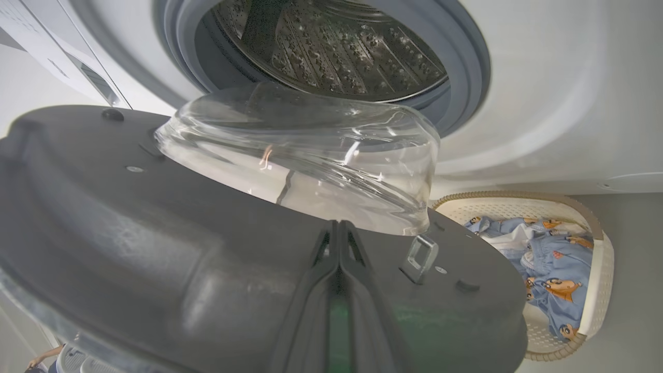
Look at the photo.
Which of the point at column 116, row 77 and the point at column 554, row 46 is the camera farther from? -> The point at column 116, row 77 is deeper.
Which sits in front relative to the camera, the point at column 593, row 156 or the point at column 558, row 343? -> The point at column 593, row 156 is closer to the camera.
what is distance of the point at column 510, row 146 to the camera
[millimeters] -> The point at column 510, row 146 sits about 313 millimetres away.
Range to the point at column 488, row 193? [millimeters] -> 465 millimetres from the camera.
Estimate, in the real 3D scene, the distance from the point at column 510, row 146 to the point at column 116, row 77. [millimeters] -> I'd say 478 millimetres.
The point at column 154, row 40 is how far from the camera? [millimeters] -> Approximately 221 millimetres.
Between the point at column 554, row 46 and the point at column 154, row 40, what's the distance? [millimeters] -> Looks like 309 millimetres.
